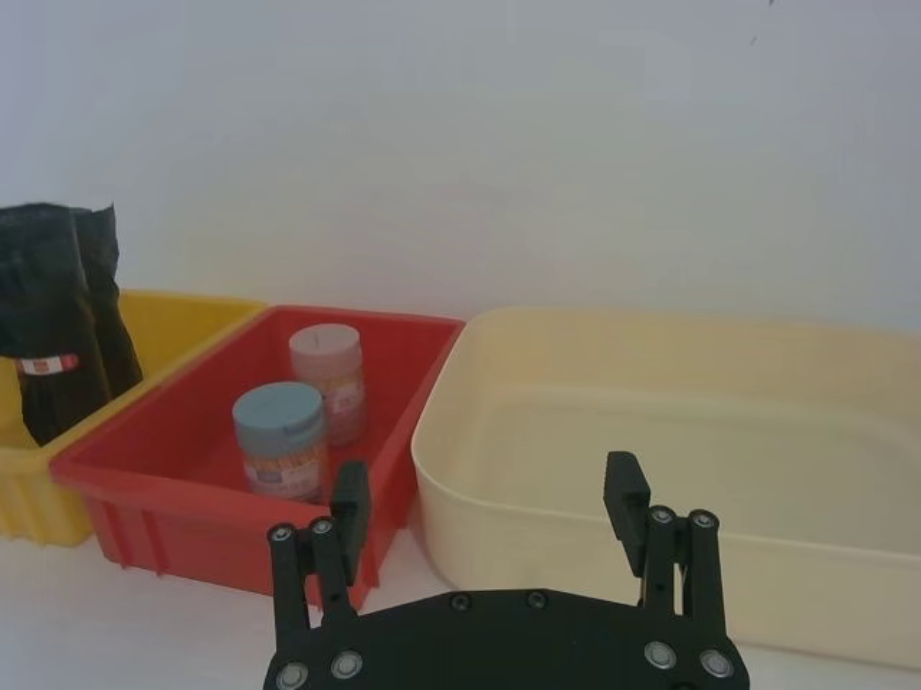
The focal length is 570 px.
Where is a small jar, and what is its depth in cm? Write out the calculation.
Pixel: (279, 416)
Edges: (241, 448), (324, 439)
Span in pixels = sqrt((324 - 241)**2 + (448 - 439)**2) = 83 px
Actual span ~ 4.3 cm
Depth = focal length * actual span / span in pixels = 570 * 4.3 / 83 = 29.5 cm
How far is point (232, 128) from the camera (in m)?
0.479
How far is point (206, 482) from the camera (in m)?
0.370
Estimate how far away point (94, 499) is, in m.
0.294
